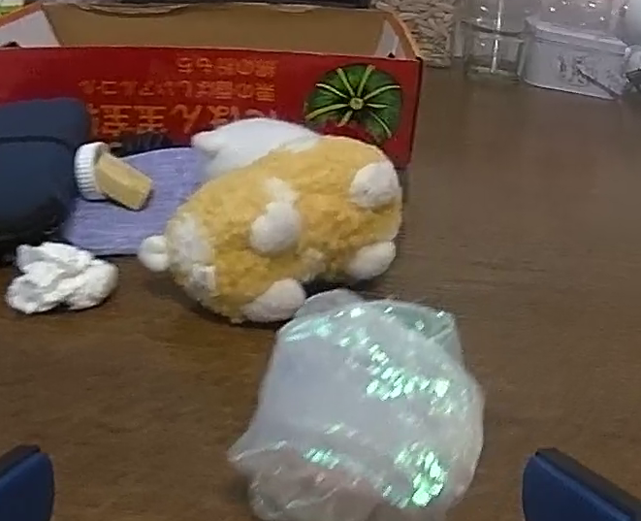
Is it pixel <582, 62> or pixel <282, 247> that's farther from the camera?
Pixel <582, 62>.
For this image, determine the depth of pixel <528, 122>. Report lengths in centimetres.
59.2 cm.
Pixel <631, 366> is how far from the camera (centimetres)?
27.5 cm.
